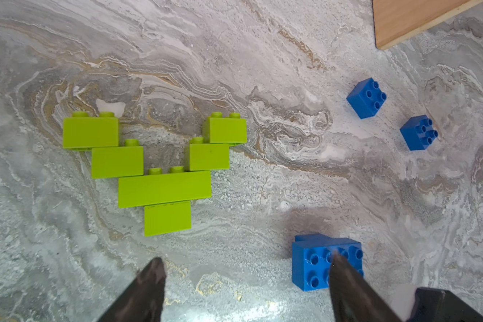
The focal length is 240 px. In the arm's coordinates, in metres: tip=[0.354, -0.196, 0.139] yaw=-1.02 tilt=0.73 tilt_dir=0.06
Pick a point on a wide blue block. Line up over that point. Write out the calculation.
Wide blue block: pixel (313, 266)
Where the gripper would land: (190, 215)
Gap right in the picture ≈ 0.096 m
Gap up in the picture ≈ -0.039 m
Picture right, in the arm's axes = (cos(yaw), sin(yaw)) = (cos(-1.02), sin(-1.02)) = (0.523, -0.852)
Picture up, in the arm's axes = (-sin(yaw), cos(yaw)) = (0.852, 0.523)
Move = gap right * picture right + gap up * picture up = 0.096 * (0.523, -0.852) + (-0.039) * (0.852, 0.523) = (0.017, -0.102) m
New position = tip + move = (0.354, -0.196) + (0.017, -0.102) = (0.371, -0.298) m
Length of the move = sqrt(0.017^2 + (-0.102)^2) = 0.103 m
Lined up before the move (within 0.02 m)? 0.103 >= 0.02, so no
